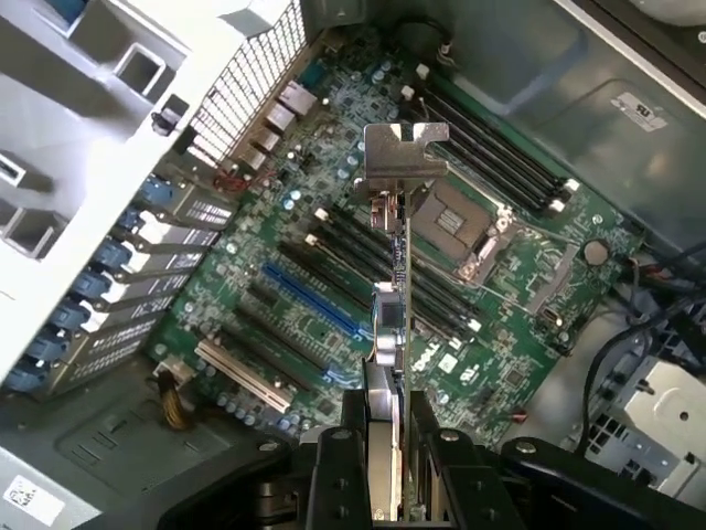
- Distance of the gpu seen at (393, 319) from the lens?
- 0.147 m.
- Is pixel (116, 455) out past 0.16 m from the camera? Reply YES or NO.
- YES
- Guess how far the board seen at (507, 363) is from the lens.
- That's 0.356 m.
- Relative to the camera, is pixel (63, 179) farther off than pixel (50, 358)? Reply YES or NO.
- YES
